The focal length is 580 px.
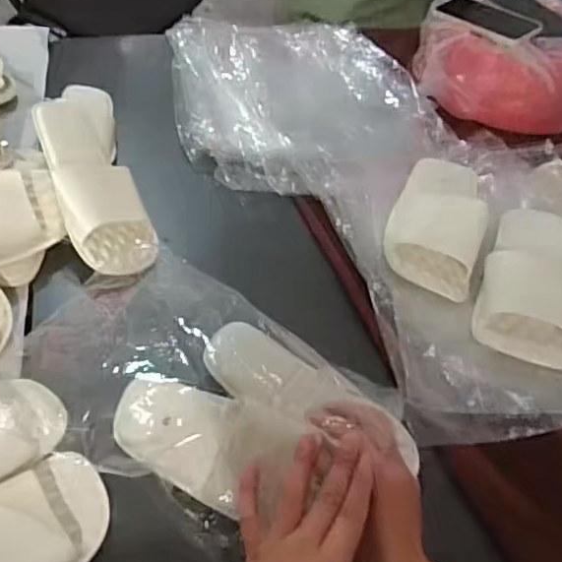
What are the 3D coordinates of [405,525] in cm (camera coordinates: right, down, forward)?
(9.4, 18.9, 48.0)

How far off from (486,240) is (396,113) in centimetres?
29.6

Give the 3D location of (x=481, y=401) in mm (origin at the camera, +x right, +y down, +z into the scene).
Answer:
(199, 120, 624)

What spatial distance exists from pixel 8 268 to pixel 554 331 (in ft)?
2.068

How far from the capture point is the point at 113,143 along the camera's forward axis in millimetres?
833

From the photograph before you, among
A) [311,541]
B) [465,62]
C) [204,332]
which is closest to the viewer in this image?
[311,541]

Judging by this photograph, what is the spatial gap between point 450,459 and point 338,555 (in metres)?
0.220

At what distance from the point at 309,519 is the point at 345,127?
0.651 metres

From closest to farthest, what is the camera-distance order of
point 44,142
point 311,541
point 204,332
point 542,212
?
point 311,541, point 204,332, point 44,142, point 542,212

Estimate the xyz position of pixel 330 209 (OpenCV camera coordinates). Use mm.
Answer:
(64, -99, 798)

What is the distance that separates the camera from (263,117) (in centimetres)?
89.1

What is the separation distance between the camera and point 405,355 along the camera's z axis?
24.89 inches

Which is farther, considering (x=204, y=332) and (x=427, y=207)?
(x=427, y=207)

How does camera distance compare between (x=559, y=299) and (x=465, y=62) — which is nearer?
(x=559, y=299)

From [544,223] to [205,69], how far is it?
22.83 inches

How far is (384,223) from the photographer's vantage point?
31.12 inches

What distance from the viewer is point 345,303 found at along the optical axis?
719 mm

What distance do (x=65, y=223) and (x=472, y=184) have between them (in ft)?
1.861

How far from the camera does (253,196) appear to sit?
2.706 feet

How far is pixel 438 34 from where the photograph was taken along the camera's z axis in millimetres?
1022

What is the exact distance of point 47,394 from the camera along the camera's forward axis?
1.842 ft

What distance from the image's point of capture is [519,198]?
88.0cm

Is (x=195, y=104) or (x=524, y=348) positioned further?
(x=195, y=104)
